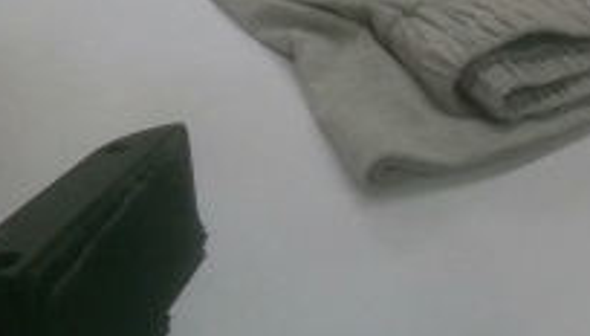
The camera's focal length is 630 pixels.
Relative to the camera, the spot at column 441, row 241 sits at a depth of 20 centimetres.
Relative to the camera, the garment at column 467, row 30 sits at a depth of 24 centimetres.
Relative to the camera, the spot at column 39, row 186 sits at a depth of 22 centimetres.
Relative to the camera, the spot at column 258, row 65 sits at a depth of 28 centimetres.
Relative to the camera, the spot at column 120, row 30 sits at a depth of 29 centimetres.
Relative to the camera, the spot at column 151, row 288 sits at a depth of 9 centimetres.
